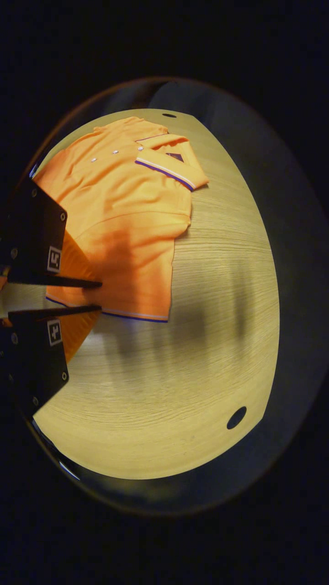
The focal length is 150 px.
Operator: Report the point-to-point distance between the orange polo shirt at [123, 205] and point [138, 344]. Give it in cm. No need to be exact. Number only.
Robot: 15
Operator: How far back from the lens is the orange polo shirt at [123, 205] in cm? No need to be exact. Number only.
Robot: 14
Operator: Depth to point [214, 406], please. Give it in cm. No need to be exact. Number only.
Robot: 15
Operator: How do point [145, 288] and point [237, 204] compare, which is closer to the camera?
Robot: point [145, 288]
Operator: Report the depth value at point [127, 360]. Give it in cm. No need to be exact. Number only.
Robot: 14
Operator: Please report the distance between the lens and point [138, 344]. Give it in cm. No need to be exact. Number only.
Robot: 14
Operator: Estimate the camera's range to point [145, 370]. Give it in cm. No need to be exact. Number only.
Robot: 14
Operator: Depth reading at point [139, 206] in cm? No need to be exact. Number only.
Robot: 14
